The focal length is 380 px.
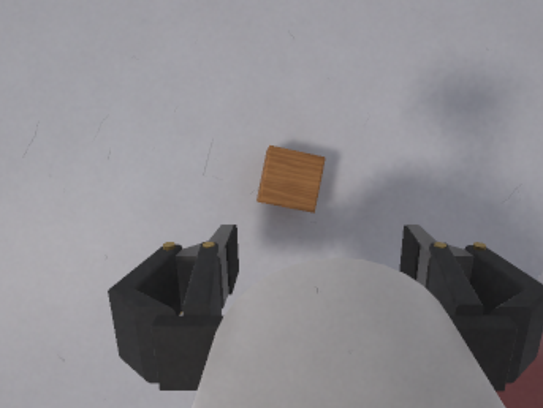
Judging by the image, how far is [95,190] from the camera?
0.233 meters

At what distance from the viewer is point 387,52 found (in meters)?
0.243

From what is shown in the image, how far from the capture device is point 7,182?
229mm

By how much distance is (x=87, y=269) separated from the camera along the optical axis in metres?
0.234

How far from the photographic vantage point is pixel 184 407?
241mm

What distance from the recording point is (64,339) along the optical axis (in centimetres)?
23.4

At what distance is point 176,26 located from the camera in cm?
23.3

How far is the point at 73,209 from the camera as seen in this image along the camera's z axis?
0.232m
